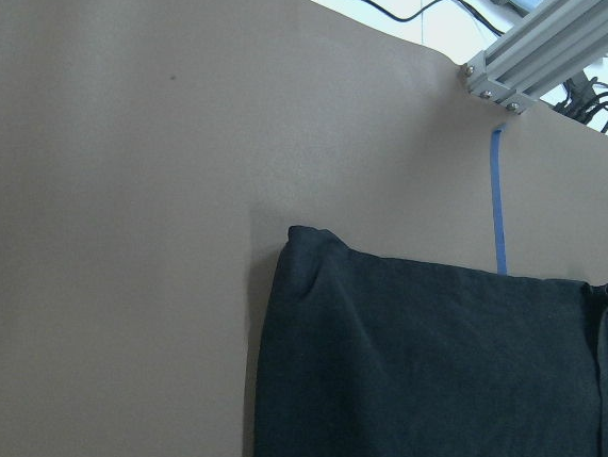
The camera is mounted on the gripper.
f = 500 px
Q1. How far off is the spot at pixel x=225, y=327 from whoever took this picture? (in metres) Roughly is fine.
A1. That's 0.29 m.

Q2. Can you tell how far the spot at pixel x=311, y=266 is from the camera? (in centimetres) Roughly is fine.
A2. Maybe 30 cm.

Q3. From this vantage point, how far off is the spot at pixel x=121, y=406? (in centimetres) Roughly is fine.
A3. Its depth is about 25 cm.

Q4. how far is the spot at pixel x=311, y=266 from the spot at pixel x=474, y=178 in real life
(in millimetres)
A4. Somewhere around 194 mm.

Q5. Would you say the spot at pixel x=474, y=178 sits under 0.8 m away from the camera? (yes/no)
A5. Yes.

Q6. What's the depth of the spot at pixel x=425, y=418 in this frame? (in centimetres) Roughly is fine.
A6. Looks like 31 cm.

